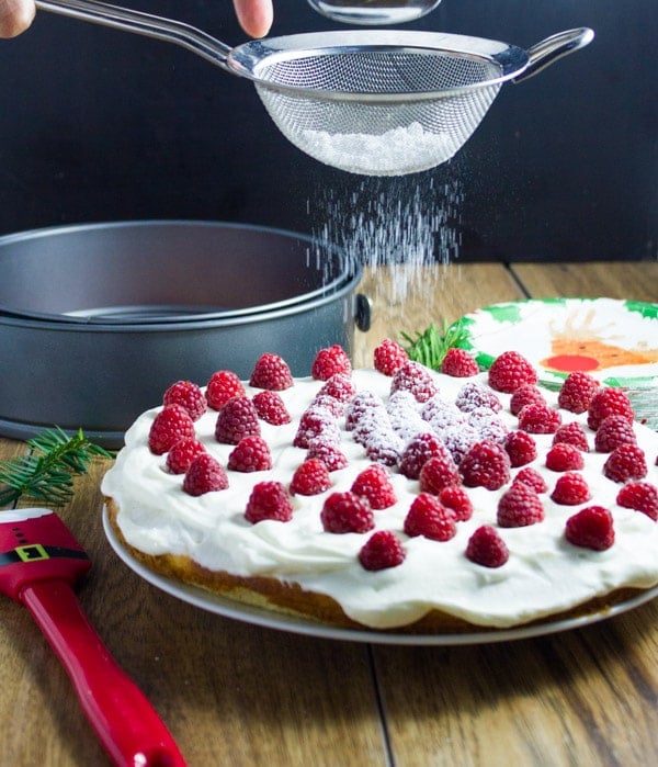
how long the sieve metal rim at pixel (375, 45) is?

6.3 inches.

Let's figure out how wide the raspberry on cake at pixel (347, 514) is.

0.8 inches.

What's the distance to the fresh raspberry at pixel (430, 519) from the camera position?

26.9 inches.

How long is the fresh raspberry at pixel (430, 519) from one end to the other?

0.9 inches.

